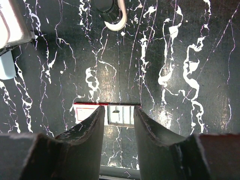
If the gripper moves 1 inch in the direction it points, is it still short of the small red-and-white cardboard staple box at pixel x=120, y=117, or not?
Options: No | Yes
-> Yes
